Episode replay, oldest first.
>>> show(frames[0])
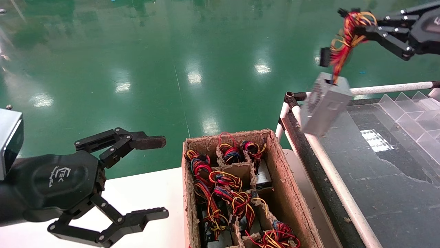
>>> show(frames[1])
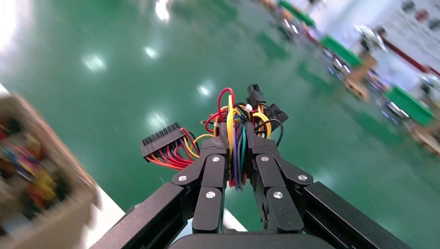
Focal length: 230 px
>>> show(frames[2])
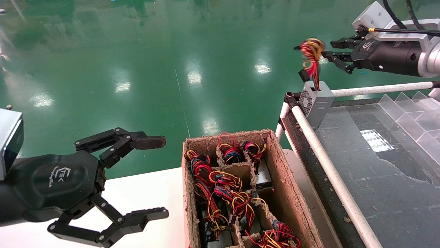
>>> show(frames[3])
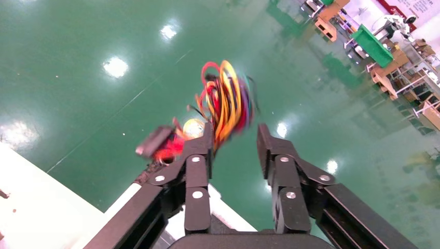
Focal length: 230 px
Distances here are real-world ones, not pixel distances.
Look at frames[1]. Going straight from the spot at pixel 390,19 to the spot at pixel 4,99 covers 5.23 m.
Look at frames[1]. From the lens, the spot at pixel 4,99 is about 0.39 m away.
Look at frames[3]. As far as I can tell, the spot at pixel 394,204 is 2.08 m from the camera.
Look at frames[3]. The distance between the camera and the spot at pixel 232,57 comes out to 2.02 m.
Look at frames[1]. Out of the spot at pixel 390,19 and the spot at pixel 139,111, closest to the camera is the spot at pixel 139,111.
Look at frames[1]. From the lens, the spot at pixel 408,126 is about 3.54 m away.
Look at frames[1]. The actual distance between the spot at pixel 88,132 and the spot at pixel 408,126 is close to 4.35 m.
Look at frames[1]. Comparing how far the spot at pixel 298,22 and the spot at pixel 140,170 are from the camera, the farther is the spot at pixel 298,22.
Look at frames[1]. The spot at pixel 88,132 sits 1.35 m from the camera.
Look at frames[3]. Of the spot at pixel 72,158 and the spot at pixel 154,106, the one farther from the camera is the spot at pixel 154,106.
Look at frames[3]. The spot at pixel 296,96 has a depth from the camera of 2.21 m.
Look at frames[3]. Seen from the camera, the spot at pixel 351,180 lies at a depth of 1.96 m.
